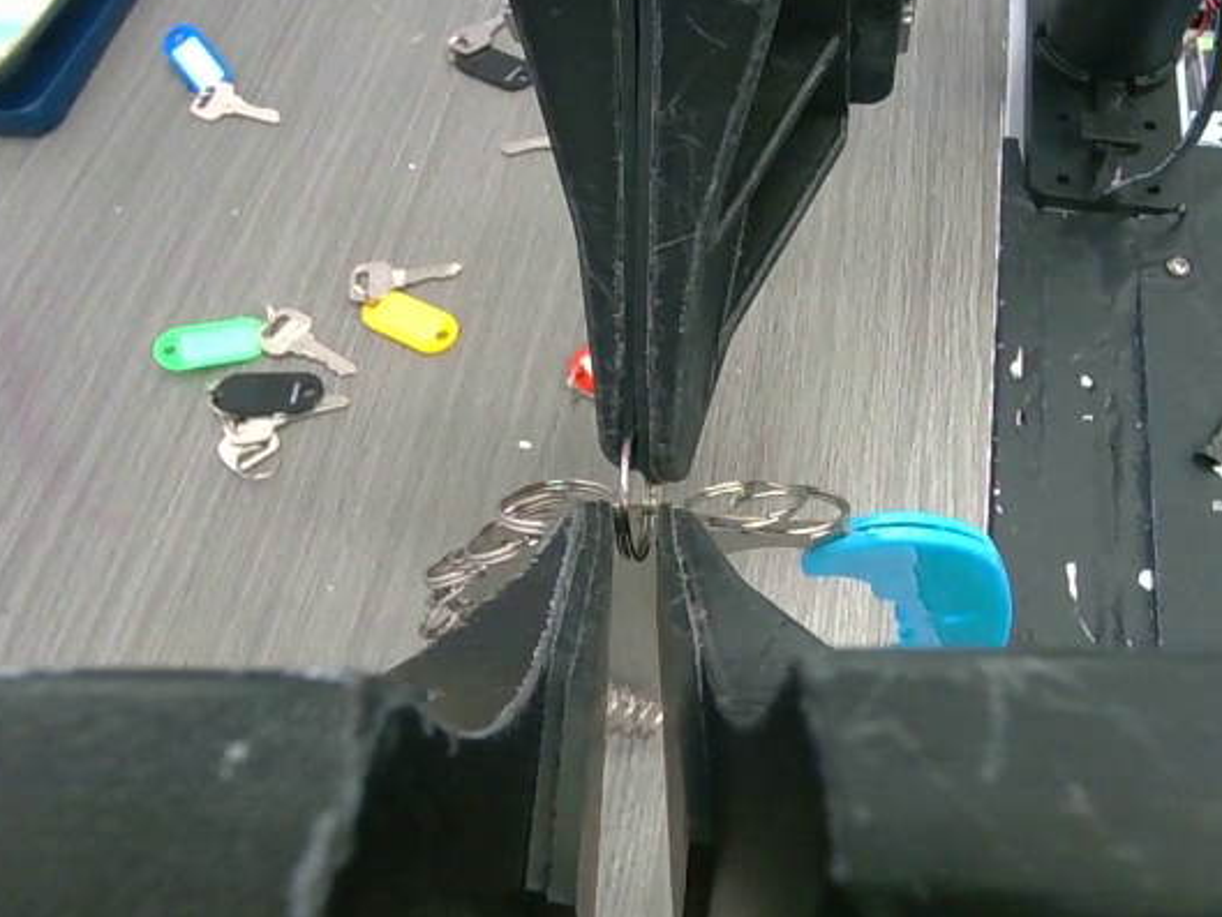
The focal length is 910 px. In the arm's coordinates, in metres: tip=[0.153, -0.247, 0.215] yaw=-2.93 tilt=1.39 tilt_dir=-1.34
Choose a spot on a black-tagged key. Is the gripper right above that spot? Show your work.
Black-tagged key: at (246, 393)
Spot straight below the gripper: (687, 737)
Error right in the image ~ -0.188 m
Error up in the image ~ 0.145 m
Image right, in the arm's axes = (cos(yaw), sin(yaw)) = (cos(-2.93), sin(-2.93)) = (-0.978, -0.210)
Image up, in the arm's axes = (-sin(yaw), cos(yaw)) = (0.210, -0.978)
Move = error right * image right + error up * image up = -0.188 * (-0.978, -0.210) + 0.145 * (0.210, -0.978) = (0.214, -0.102) m
Target = tip + move = (0.153, -0.247) + (0.214, -0.102) = (0.367, -0.349) m
Distance to move = sqrt(0.214**2 + (-0.102)**2) = 0.237 m
Lined up (within 0.02 m)? 0.237 >= 0.02, so no
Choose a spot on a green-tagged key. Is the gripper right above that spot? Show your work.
Green-tagged key: at (195, 347)
Spot straight below the gripper: (687, 737)
Error right in the image ~ -0.215 m
Error up in the image ~ 0.167 m
Image right, in the arm's axes = (cos(yaw), sin(yaw)) = (cos(-2.93), sin(-2.93)) = (-0.978, -0.210)
Image up, in the arm's axes = (-sin(yaw), cos(yaw)) = (0.210, -0.978)
Move = error right * image right + error up * image up = -0.215 * (-0.978, -0.210) + 0.167 * (0.210, -0.978) = (0.245, -0.118) m
Target = tip + move = (0.153, -0.247) + (0.245, -0.118) = (0.398, -0.365) m
Distance to move = sqrt(0.245**2 + (-0.118)**2) = 0.272 m
Lined up (within 0.02 m)? 0.272 >= 0.02, so no
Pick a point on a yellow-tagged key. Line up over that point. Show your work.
Yellow-tagged key: at (405, 319)
Spot straight below the gripper: (687, 737)
Error right in the image ~ -0.122 m
Error up in the image ~ 0.181 m
Image right, in the arm's axes = (cos(yaw), sin(yaw)) = (cos(-2.93), sin(-2.93)) = (-0.978, -0.210)
Image up, in the arm's axes = (-sin(yaw), cos(yaw)) = (0.210, -0.978)
Move = error right * image right + error up * image up = -0.122 * (-0.978, -0.210) + 0.181 * (0.210, -0.978) = (0.157, -0.151) m
Target = tip + move = (0.153, -0.247) + (0.157, -0.151) = (0.310, -0.398) m
Distance to move = sqrt(0.157**2 + (-0.151)**2) = 0.218 m
Lined up before the move (within 0.02 m)? 0.218 >= 0.02, so no
